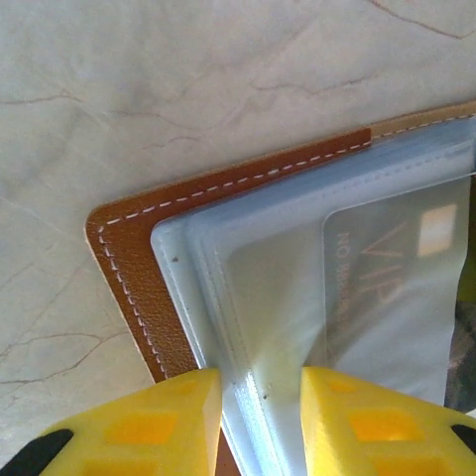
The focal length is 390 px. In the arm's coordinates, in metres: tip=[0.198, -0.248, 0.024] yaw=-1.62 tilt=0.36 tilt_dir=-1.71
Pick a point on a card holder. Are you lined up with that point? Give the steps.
Card holder: at (133, 258)
Going straight down, the gripper lands at: (259, 386)
Gap right in the picture ≈ -0.023 m
Gap up in the picture ≈ 0.036 m
Picture right, in the arm's axes = (cos(yaw), sin(yaw)) = (cos(-1.62), sin(-1.62)) = (-0.049, -0.999)
Picture up, in the arm's axes = (-sin(yaw), cos(yaw)) = (0.999, -0.049)
Move = gap right × picture right + gap up × picture up = -0.023 × (-0.049, -0.999) + 0.036 × (0.999, -0.049) = (0.037, 0.021) m
Goal = tip + move = (0.198, -0.248) + (0.037, 0.021) = (0.235, -0.227) m
Length of the move = √(0.037² + 0.021²) = 0.043 m
Lined up (within 0.02 m)? 0.043 ≥ 0.02, so no
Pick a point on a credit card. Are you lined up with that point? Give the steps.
Credit card: at (392, 288)
Going straight down, the gripper lands at: (259, 386)
Gap right in the picture ≈ 0.030 m
Gap up in the picture ≈ 0.024 m
Picture right, in the arm's axes = (cos(yaw), sin(yaw)) = (cos(-1.62), sin(-1.62)) = (-0.049, -0.999)
Picture up, in the arm's axes = (-sin(yaw), cos(yaw)) = (0.999, -0.049)
Move = gap right × picture right + gap up × picture up = 0.030 × (-0.049, -0.999) + 0.024 × (0.999, -0.049) = (0.023, -0.031) m
Goal = tip + move = (0.198, -0.248) + (0.023, -0.031) = (0.221, -0.279) m
Length of the move = √(0.023² + (-0.031)²) = 0.039 m
Lined up (within 0.02 m)? 0.039 ≥ 0.02, so no
